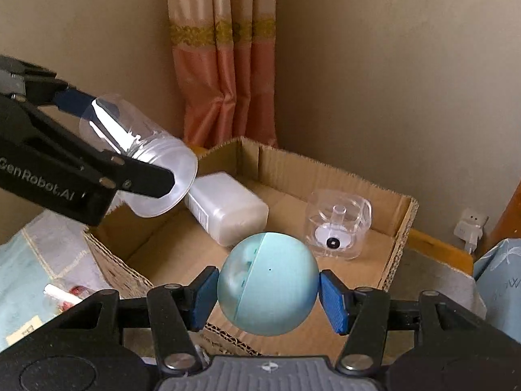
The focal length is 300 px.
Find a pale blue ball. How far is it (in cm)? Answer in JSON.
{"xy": [267, 283], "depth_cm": 12.7}
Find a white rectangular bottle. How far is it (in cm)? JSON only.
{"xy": [227, 205], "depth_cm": 31.3}
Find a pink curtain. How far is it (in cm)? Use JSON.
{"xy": [219, 61], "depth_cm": 60.4}
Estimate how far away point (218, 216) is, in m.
0.303
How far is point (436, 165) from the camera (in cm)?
77.3
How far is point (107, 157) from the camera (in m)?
0.121
